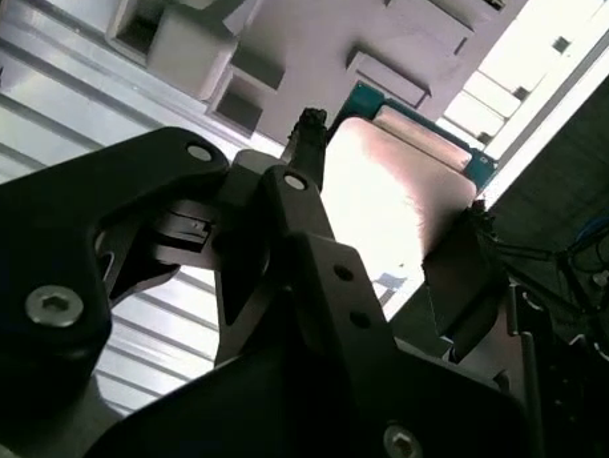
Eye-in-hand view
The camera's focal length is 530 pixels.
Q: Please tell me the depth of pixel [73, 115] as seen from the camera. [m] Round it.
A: About 0.40 metres from the camera.
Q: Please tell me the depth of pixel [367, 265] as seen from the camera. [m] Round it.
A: About 0.15 metres from the camera.
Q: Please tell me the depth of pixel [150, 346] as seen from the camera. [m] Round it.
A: About 0.52 metres from the camera.
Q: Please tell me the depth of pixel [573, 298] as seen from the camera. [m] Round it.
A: About 1.26 metres from the camera.
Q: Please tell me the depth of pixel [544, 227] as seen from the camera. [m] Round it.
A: About 1.36 metres from the camera.
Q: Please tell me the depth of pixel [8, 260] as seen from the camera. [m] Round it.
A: About 0.07 metres from the camera.
